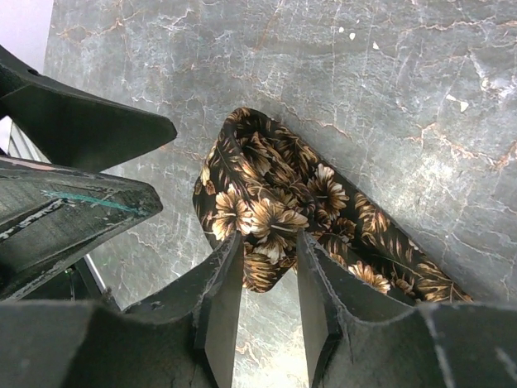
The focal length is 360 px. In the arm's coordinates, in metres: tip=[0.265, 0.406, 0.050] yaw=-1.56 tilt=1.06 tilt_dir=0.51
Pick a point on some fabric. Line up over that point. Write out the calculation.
Fabric: pixel (270, 190)
Spot straight below the gripper: (269, 239)
Gap right in the image ≈ 0.001 m
Gap up in the image ≈ 0.021 m
Image right, in the arm's axes = (cos(yaw), sin(yaw)) = (cos(-1.56), sin(-1.56)) = (0.011, -1.000)
Image up, in the arm's axes = (-sin(yaw), cos(yaw)) = (1.000, 0.011)
Move = gap right × image right + gap up × image up = 0.001 × (0.011, -1.000) + 0.021 × (1.000, 0.011) = (0.021, -0.001) m
Target = tip + move = (0.265, 0.406) + (0.021, -0.001) = (0.286, 0.405) m
Length of the move = √(0.021² + (-0.001)²) = 0.021 m
Lined up before the move (within 0.02 m)? 0.021 ≥ 0.02, so no
